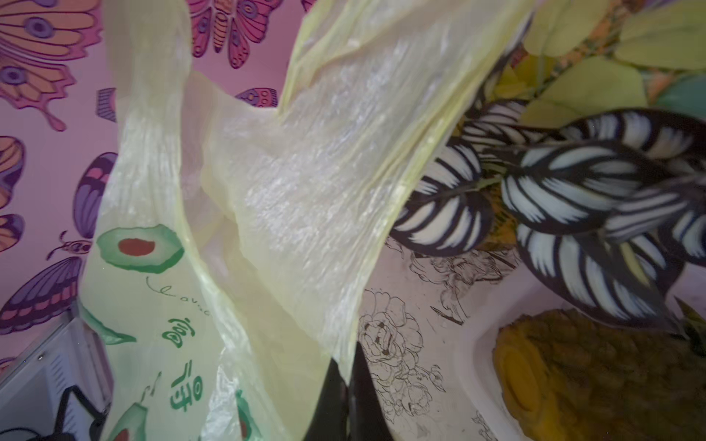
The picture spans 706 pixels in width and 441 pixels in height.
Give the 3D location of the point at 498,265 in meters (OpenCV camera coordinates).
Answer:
(0.192, 0.059, 0.315)

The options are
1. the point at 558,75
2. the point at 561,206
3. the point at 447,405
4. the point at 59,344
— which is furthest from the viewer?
the point at 59,344

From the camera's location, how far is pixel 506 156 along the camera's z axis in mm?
117

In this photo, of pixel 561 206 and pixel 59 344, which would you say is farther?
pixel 59 344

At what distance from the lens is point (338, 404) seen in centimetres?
6.6

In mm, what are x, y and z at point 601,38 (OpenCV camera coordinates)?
(121, -79, 118)

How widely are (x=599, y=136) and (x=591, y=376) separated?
0.161 meters

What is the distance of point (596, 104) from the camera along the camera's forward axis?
115mm

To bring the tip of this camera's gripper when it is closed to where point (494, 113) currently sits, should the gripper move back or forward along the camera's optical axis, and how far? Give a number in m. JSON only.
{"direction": "forward", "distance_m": 0.043}

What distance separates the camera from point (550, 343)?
18.1 cm

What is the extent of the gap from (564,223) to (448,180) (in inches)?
1.95

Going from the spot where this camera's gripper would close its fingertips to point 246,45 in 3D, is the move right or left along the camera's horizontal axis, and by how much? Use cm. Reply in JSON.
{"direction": "left", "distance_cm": 18.3}

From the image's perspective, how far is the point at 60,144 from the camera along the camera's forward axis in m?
0.341

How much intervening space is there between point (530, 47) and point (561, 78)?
0.024 metres

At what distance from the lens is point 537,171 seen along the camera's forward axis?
4.23 inches

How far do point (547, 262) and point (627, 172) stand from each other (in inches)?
1.75

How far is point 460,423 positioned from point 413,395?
0.166 feet

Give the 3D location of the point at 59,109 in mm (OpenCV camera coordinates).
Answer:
(-378, -131, 326)

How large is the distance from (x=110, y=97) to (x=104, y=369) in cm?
38.1

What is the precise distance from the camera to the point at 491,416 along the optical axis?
17.7cm

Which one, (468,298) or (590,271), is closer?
(590,271)

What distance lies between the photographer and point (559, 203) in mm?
104

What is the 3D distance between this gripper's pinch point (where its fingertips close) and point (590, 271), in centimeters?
10.7

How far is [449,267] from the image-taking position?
0.328m

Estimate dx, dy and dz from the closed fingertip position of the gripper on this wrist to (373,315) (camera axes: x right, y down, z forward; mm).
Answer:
(34, 71, 230)

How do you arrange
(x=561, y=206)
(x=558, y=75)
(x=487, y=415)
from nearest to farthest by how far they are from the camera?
(x=561, y=206) → (x=558, y=75) → (x=487, y=415)
